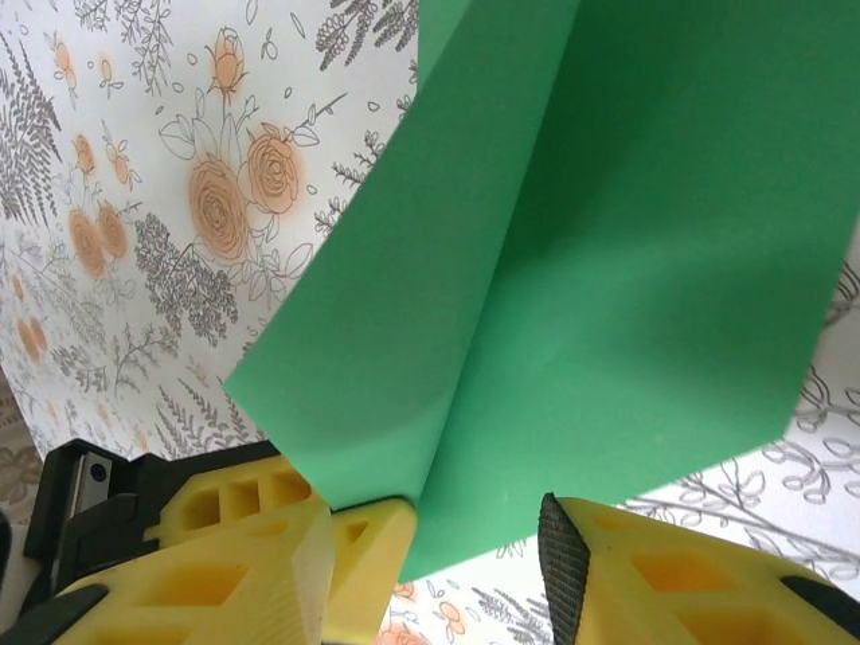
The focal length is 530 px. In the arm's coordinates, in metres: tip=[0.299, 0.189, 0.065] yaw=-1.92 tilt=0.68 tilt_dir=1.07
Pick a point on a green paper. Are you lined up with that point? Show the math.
Green paper: pixel (640, 346)
Going straight down, the gripper lands at: (565, 410)
Offset right in the image ~ 0.016 m
Offset up in the image ~ 0.021 m
Image right, in the arm's axes = (cos(yaw), sin(yaw)) = (cos(-1.92), sin(-1.92)) = (-0.342, -0.940)
Image up, in the arm's axes = (-sin(yaw), cos(yaw)) = (0.940, -0.342)
Move = offset right * image right + offset up * image up = 0.016 * (-0.342, -0.940) + 0.021 * (0.940, -0.342) = (0.014, -0.022) m
Goal = tip + move = (0.299, 0.189) + (0.014, -0.022) = (0.313, 0.167) m
Length of the move = sqrt(0.014**2 + (-0.022)**2) = 0.026 m
Lined up (within 0.02 m)? 0.026 >= 0.02, so no
